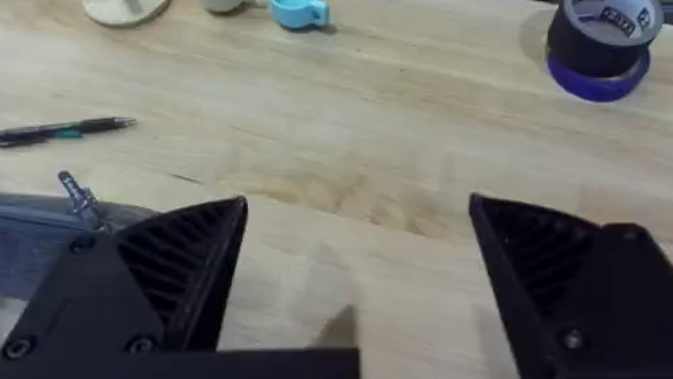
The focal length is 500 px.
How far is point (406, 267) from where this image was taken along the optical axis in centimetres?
43.7

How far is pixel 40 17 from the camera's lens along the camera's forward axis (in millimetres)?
576

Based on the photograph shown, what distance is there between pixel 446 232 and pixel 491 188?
63mm

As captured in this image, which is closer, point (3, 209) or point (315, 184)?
point (3, 209)

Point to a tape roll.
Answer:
[606,37]

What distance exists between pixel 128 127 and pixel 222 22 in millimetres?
160

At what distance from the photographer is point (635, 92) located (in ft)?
1.654

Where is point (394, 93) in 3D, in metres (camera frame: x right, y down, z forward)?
(0.060, -0.100, 0.514)

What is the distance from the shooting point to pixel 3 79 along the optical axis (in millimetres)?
539

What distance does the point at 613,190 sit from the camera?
1.508 ft

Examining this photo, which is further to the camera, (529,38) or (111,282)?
(529,38)

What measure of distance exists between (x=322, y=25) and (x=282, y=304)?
311mm

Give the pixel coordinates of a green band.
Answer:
(57,131)

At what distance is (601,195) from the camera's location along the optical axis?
0.458 meters

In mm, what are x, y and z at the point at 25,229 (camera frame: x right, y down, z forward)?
(-227, 29, 373)

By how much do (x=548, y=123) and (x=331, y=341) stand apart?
299 millimetres

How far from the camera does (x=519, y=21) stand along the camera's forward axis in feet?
1.803

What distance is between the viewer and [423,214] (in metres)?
0.457

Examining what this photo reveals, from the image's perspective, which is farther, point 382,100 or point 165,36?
point 165,36
